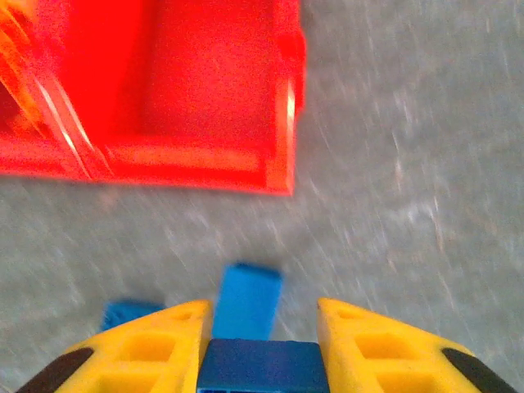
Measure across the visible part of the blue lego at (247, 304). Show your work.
Physical size ~ 3.2 cm
Opposite edges: (219, 297), (275, 311)
Size in the image = sqrt((275 - 219)**2 + (311 - 297)**2) = 58 px
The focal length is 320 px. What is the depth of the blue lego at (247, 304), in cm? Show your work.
Distance = focal length * physical size / size in the image = 320 * 3.2 / 58 = 17.7 cm
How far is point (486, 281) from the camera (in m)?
0.19
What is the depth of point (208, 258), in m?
0.21
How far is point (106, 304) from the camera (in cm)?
21.5
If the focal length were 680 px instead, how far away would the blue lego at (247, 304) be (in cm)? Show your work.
Distance = focal length * physical size / size in the image = 680 * 3.2 / 58 = 37.5 cm
